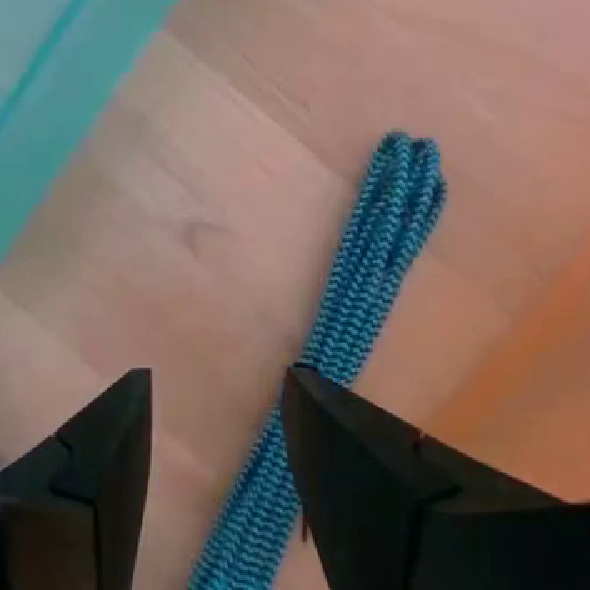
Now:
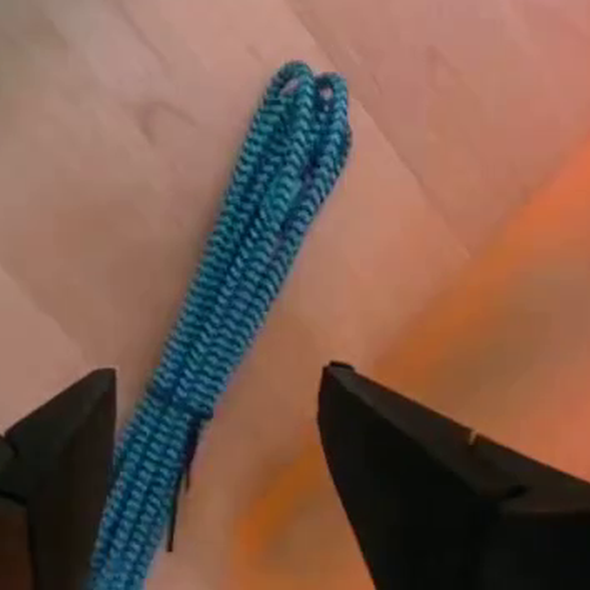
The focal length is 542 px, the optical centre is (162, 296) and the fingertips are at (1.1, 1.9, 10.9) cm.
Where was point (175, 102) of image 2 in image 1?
[211, 220]
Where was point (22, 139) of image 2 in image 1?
[95, 268]
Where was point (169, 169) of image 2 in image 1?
[216, 273]
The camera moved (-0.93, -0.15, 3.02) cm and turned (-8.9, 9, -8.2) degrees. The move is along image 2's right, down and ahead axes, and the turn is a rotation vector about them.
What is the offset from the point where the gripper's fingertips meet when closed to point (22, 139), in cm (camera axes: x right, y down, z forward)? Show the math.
In image 1: (95, 268)
Lens distortion: small
Corrected for the turn = (95, 268) rotated by (8.9, -9, 8.2) degrees = (15, 164)
Disparity in y = 164 − 139 = 25 px
Pixels from centre = 164 − 296 = -132 px
Depth = (focal length × move down − pixels from centre × move ahead) ÷ disparity = (542 × (-0.15) − (-132) × 3.02) ÷ 25 = (-81.3 − (-398.64)) ÷ 25 = 317.34 ÷ 25 = 12.7 cm
Right of the camera = (x − centre x) × depth ÷ focal length = (22 − 162) × 12.7 ÷ 542 = -3.3 cm
Down from the camera = (y − centre y) × depth ÷ focal length = (139 − 296) × 12.7 ÷ 542 = -3.7 cm
Offset = (right, down, depth) − fingertips = (-3.3, -3.7, 12.7) − (1.1, 1.9, 10.9) = (-4.4, -5.6, 1.8) cm
Would the fingertips close on that exact spot? no
